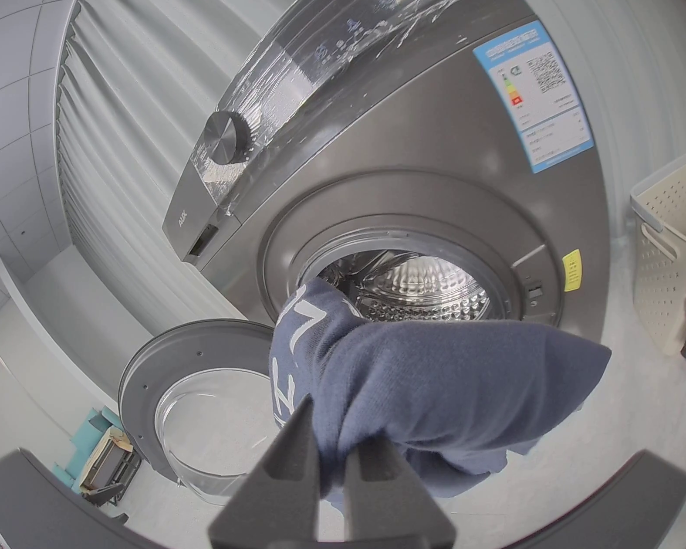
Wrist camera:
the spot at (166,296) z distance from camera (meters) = 1.708
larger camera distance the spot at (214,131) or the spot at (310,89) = spot at (214,131)
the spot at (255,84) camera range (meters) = 0.166
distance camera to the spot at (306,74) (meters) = 0.148
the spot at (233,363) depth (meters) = 0.359
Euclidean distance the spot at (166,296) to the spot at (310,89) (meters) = 2.242
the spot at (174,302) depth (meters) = 1.713
